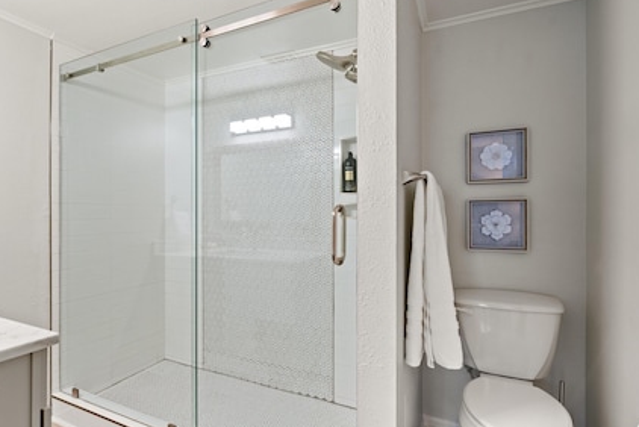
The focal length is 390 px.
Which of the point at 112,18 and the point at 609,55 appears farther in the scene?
the point at 112,18

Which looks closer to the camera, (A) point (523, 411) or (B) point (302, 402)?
(A) point (523, 411)

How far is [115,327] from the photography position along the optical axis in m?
2.24

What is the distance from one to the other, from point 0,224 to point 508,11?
288cm

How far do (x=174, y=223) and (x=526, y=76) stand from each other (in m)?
1.98

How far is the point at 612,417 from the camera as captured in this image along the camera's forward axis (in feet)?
5.36

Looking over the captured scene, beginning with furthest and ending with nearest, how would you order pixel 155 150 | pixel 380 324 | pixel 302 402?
pixel 155 150, pixel 302 402, pixel 380 324

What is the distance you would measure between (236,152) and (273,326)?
0.86m

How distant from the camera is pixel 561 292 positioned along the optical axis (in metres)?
1.99

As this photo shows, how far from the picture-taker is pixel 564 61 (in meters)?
1.95

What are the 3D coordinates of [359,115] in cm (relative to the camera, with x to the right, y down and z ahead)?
(12, -32, 127)

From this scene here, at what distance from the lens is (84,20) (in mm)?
2037

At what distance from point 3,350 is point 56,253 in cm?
175

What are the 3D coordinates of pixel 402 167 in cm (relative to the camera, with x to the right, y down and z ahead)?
(28, -17, 139)

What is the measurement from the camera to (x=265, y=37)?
1.72 meters

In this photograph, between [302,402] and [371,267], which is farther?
[302,402]

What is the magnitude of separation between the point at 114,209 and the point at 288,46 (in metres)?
1.41

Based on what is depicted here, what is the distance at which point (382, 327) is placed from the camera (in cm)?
128

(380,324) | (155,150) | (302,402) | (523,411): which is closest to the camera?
(380,324)

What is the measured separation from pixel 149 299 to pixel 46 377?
1477 mm

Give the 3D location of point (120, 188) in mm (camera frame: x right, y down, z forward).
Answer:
(-1209, -152, 2213)

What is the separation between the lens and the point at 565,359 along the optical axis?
1996 mm

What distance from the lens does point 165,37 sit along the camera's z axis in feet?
6.33
